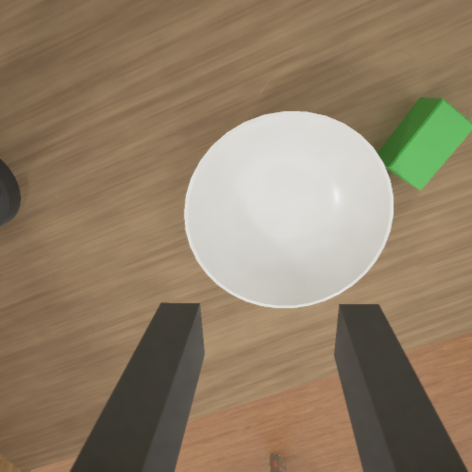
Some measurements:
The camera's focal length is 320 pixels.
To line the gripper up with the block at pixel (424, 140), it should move 0.133 metres right and 0.039 metres up.
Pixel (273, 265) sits 0.240 metres from the gripper's fingertips.
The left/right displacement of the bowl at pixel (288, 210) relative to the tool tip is 0.020 metres right.
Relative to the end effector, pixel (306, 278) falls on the right.
